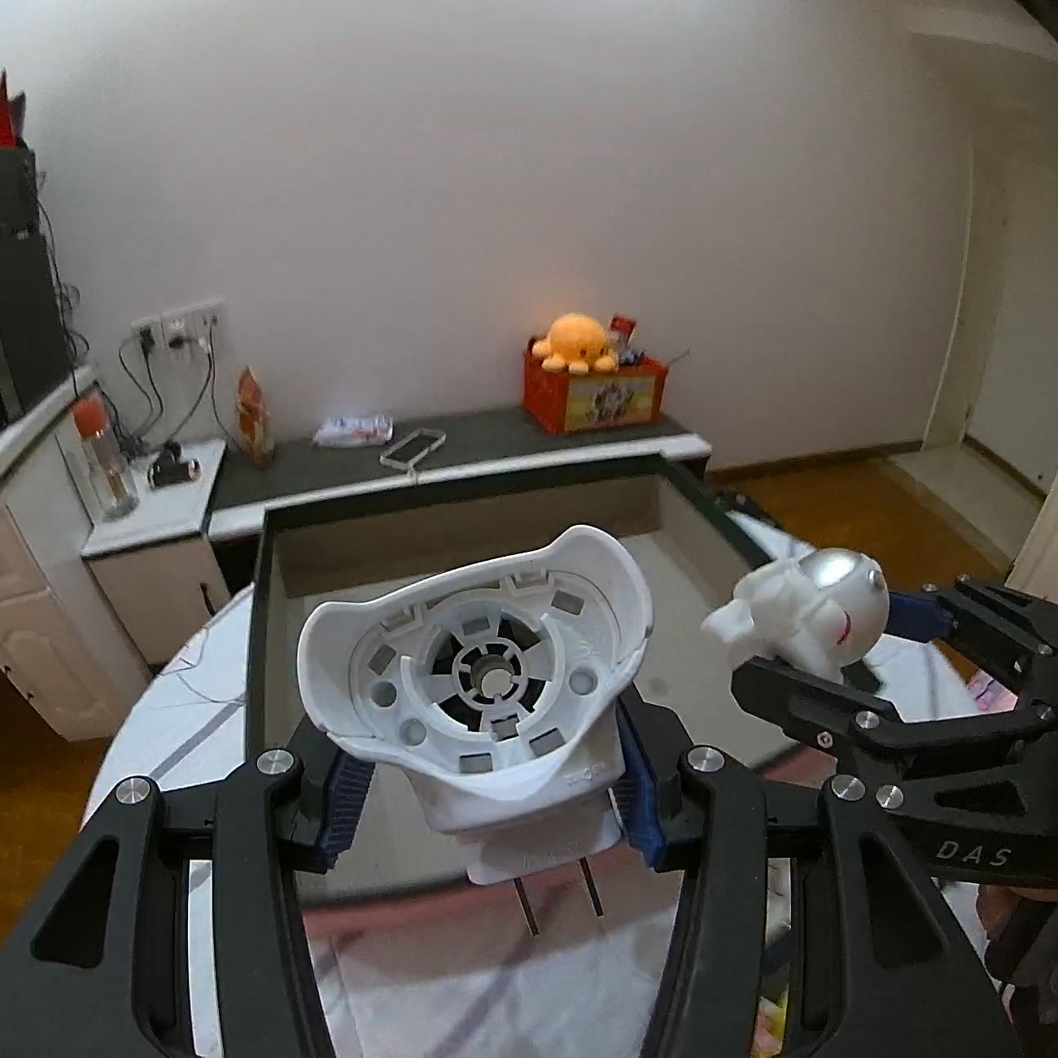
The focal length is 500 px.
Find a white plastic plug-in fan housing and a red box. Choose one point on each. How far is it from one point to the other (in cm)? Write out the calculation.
White plastic plug-in fan housing: at (430, 703), depth ~ 8.9 cm
Red box: at (566, 402), depth ~ 115.3 cm
Gap across the image ~ 40.3 cm
Depth gap = 115.3 - 8.9 = 106.4 cm
Total distance = sqrt(gap across the image**2 + depth gap**2) = sqrt(40.3**2 + 106.4**2) = 113.8 cm
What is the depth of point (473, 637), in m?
0.091
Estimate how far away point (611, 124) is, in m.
0.935
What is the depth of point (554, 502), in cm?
34.6
